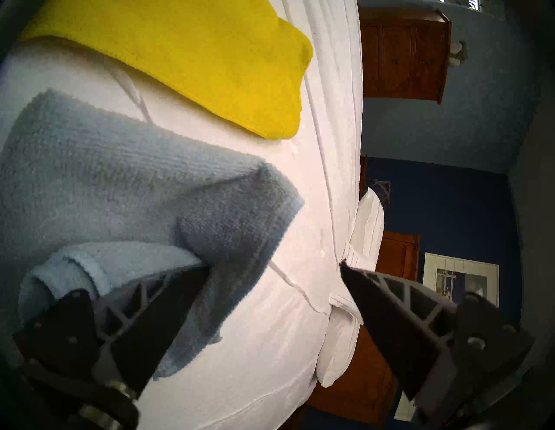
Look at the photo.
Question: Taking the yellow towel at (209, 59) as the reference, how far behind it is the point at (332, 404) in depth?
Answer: 1148 mm

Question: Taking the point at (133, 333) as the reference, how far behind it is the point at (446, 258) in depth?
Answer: 1619 mm

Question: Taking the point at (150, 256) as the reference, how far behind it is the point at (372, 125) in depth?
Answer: 2089 mm

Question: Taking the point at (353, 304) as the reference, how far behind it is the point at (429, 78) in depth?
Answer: 264 mm

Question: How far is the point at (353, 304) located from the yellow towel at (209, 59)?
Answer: 1124 mm

